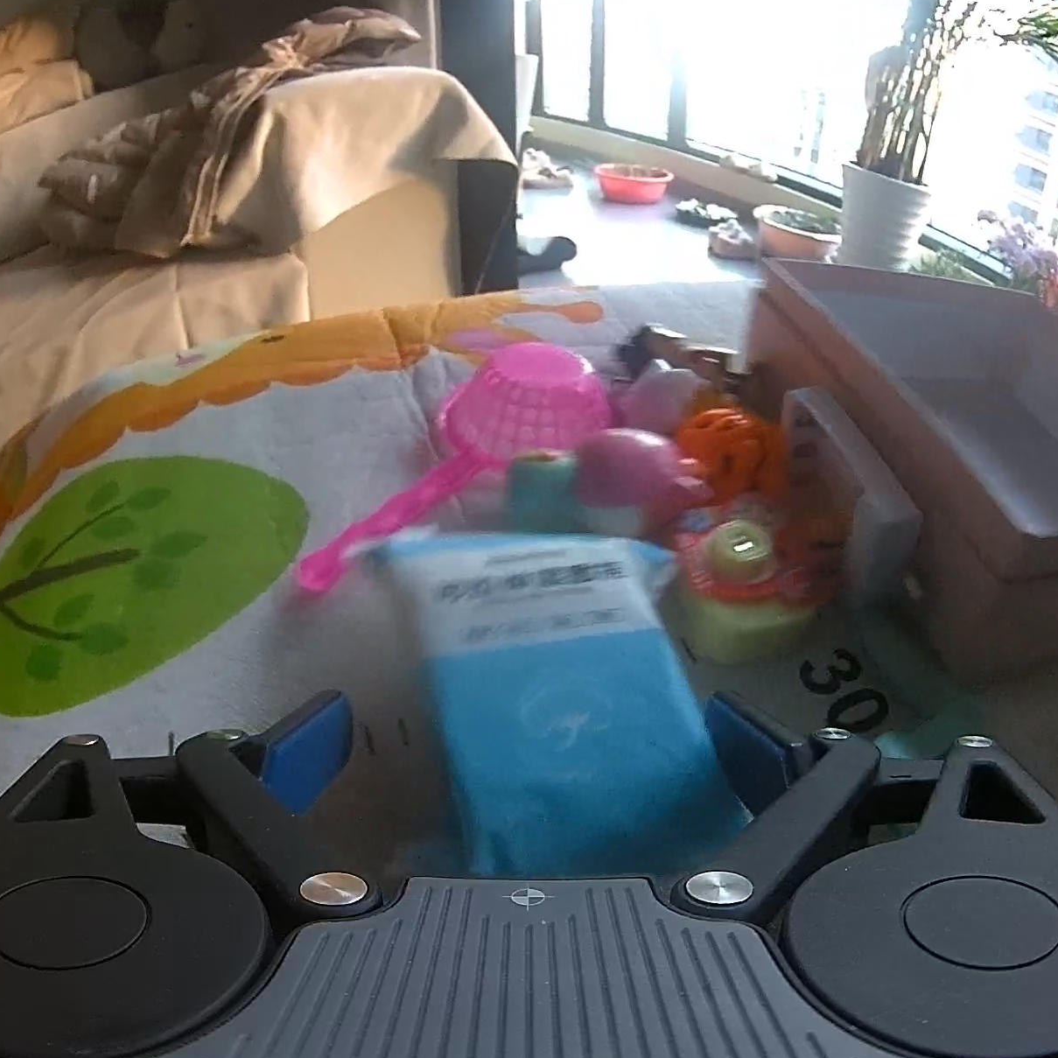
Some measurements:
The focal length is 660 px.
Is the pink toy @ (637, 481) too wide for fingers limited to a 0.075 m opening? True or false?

False.

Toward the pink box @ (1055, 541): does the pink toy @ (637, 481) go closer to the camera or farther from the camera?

Closer.

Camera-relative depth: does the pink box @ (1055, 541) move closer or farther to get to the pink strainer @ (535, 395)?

Farther.

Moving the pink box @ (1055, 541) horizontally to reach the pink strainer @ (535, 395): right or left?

Left.

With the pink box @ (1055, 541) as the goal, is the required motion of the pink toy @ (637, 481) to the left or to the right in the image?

Right.

